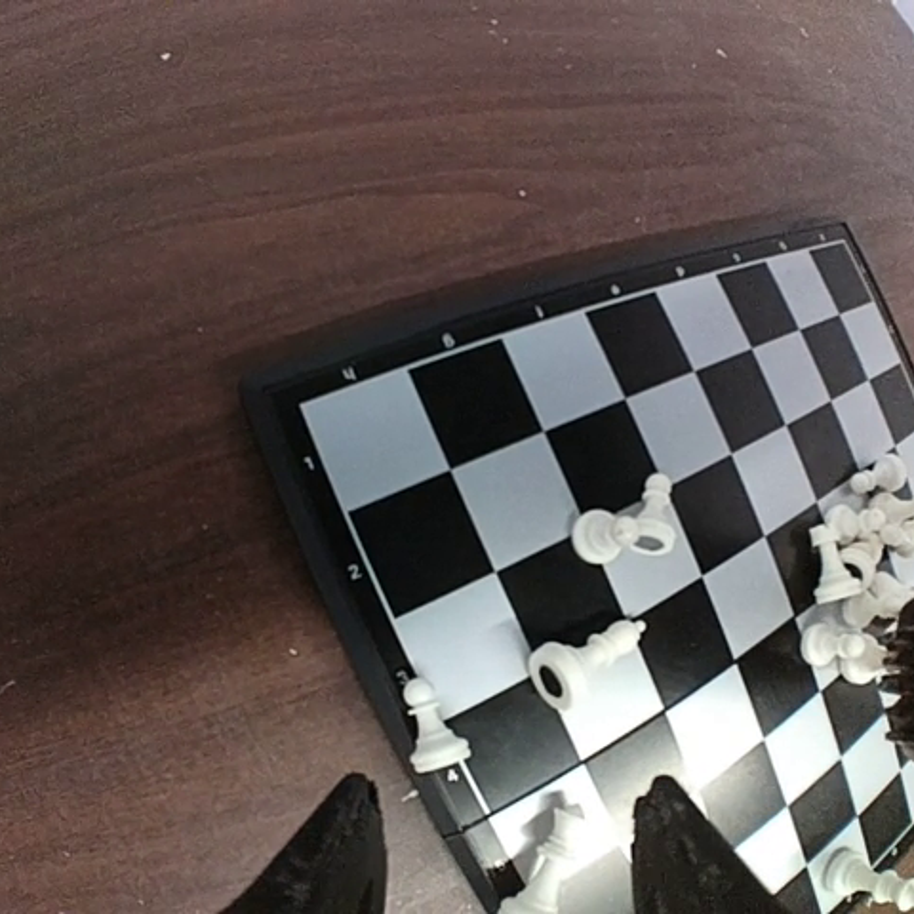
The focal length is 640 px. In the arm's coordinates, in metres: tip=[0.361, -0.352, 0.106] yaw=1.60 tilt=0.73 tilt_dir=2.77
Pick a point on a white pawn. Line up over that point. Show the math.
White pawn: at (437, 751)
Where the gripper would land: (423, 739)
Error right in the picture ≈ 0.002 m
Error up in the picture ≈ -0.003 m
Picture right, in the arm's axes = (cos(yaw), sin(yaw)) = (cos(1.60), sin(1.60)) = (-0.029, 1.000)
Picture up, in the arm's axes = (-sin(yaw), cos(yaw)) = (-1.000, -0.029)
Move = error right × picture right + error up × picture up = 0.002 × (-0.029, 1.000) + (-0.003) × (-1.000, -0.029) = (0.003, 0.002) m
New position = tip + move = (0.361, -0.352) + (0.003, 0.002) = (0.364, -0.350) m
Distance to move = √(0.003² + 0.002²) = 0.004 m
Lined up to begin with (within 0.02 m)? 0.004 < 0.02, so yes
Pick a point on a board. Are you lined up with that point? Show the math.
Board: at (437, 446)
Where the gripper would land: (423, 739)
Error right in the picture ≈ 0.003 m
Error up in the picture ≈ 0.080 m
Picture right, in the arm's axes = (cos(yaw), sin(yaw)) = (cos(1.60), sin(1.60)) = (-0.029, 1.000)
Picture up, in the arm's axes = (-sin(yaw), cos(yaw)) = (-1.000, -0.029)
Move = error right × picture right + error up × picture up = 0.003 × (-0.029, 1.000) + 0.080 × (-1.000, -0.029) = (-0.080, 0.001) m
New position = tip + move = (0.361, -0.352) + (-0.080, 0.001) = (0.281, -0.351) m
Distance to move = √((-0.080)² + 0.001²) = 0.080 m
Lined up (within 0.02 m)? 0.080 ≥ 0.02, so no
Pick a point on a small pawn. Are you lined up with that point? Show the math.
Small pawn: at (890, 475)
Where the gripper would land: (423, 739)
Error right in the picture ≈ 0.185 m
Error up in the picture ≈ 0.084 m
Picture right, in the arm's axes = (cos(yaw), sin(yaw)) = (cos(1.60), sin(1.60)) = (-0.029, 1.000)
Picture up, in the arm's axes = (-sin(yaw), cos(yaw)) = (-1.000, -0.029)
Move = error right × picture right + error up × picture up = 0.185 × (-0.029, 1.000) + 0.084 × (-1.000, -0.029) = (-0.089, 0.183) m
New position = tip + move = (0.361, -0.352) + (-0.089, 0.183) = (0.272, -0.169) m
Distance to move = √((-0.089)² + 0.183²) = 0.203 m
Lined up (within 0.02 m)? 0.203 ≥ 0.02, so no
